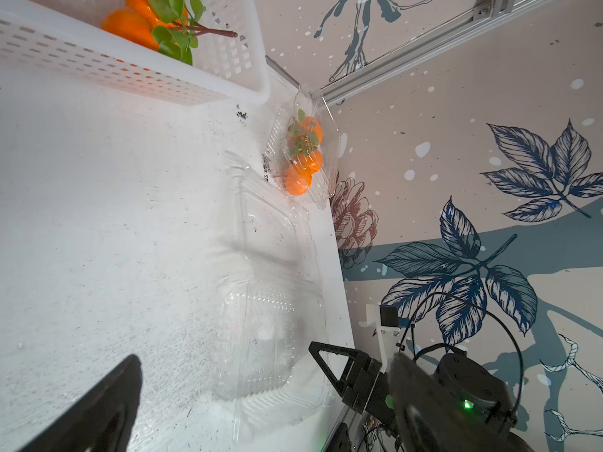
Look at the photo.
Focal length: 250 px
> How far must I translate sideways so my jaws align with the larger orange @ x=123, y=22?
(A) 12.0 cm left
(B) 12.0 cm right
(A)
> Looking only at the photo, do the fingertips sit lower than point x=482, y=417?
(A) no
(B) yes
(A)
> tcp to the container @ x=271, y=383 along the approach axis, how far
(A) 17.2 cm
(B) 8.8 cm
(A)
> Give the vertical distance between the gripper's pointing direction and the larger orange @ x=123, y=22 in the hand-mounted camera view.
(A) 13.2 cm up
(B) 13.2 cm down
(A)
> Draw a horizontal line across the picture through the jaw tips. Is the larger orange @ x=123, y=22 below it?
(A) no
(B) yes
(A)
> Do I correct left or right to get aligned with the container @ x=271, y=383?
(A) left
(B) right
(B)
